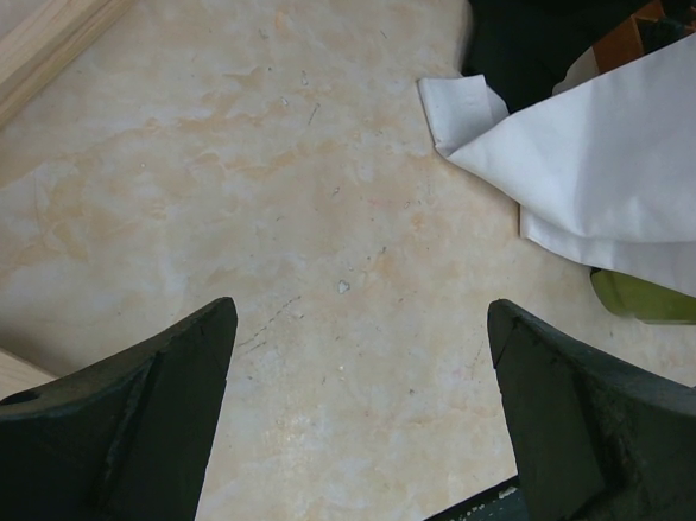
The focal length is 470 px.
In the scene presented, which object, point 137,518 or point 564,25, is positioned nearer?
point 137,518

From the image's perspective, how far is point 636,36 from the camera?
1.629 feet

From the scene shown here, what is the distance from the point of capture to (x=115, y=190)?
0.247 metres

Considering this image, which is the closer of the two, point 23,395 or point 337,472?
point 23,395

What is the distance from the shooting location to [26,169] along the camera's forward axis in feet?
0.747

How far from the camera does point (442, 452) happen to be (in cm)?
33.2

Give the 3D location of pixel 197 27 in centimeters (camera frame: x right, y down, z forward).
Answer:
(-9.3, -14.4, 28.4)

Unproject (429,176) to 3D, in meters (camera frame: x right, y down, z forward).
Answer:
(0.065, -0.067, 0.365)

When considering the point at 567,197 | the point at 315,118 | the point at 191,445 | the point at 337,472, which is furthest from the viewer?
the point at 567,197

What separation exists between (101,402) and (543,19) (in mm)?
476

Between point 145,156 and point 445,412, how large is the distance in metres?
0.263

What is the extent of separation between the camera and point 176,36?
276 millimetres

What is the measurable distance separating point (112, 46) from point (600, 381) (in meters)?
0.285

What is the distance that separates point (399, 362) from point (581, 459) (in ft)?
0.794

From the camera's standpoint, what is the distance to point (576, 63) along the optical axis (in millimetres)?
507

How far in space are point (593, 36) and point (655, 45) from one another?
14.4 centimetres

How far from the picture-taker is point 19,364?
19.8cm

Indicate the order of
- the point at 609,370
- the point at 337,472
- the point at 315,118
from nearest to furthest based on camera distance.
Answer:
the point at 609,370 < the point at 337,472 < the point at 315,118

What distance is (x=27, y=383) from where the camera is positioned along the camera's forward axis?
19.9 centimetres

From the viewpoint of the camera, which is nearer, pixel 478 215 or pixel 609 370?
pixel 609 370

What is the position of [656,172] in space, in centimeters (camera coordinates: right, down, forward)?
(22.5, -6.4, 32.8)

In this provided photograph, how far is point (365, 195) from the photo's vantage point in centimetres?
33.0

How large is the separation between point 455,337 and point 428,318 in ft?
0.099
